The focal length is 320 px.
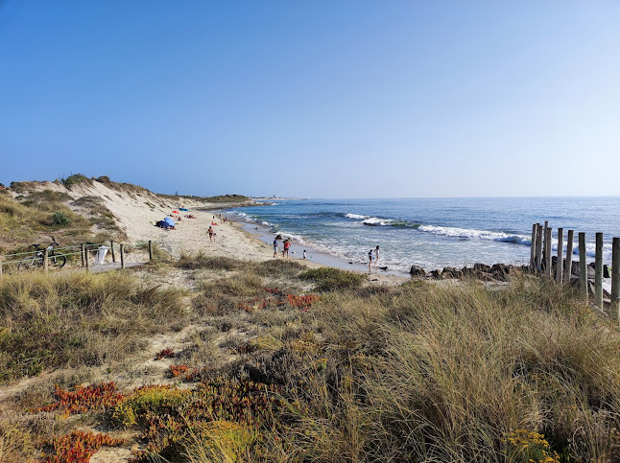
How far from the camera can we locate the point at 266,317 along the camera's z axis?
7.47 m

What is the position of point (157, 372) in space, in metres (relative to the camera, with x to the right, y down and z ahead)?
(-2.41, 2.24, 5.09)

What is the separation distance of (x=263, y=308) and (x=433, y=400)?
6467mm

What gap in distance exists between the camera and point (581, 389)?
285cm

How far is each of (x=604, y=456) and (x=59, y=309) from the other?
338 inches

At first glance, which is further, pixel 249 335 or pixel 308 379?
pixel 249 335

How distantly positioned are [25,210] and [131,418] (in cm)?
2409

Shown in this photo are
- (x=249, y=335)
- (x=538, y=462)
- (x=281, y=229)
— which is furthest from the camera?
(x=281, y=229)

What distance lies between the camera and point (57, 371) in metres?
4.95

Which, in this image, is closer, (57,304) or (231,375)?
(231,375)

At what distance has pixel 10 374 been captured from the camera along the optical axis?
15.3 feet

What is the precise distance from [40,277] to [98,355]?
4.22 metres

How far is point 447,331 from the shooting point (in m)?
3.77

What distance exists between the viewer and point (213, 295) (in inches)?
371

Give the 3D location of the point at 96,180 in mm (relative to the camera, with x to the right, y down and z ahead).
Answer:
(-27770, -6615, 41750)

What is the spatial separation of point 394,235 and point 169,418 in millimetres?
33925

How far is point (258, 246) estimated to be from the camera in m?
26.7

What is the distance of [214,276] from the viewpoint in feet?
40.5

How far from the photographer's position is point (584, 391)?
2629mm

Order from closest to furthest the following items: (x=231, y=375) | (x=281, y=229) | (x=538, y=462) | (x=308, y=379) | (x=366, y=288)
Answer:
(x=538, y=462), (x=308, y=379), (x=231, y=375), (x=366, y=288), (x=281, y=229)

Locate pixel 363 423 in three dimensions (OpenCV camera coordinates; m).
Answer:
(0.42, 1.51, 2.53)

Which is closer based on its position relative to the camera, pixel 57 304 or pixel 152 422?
pixel 152 422

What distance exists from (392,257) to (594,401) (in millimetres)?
19761
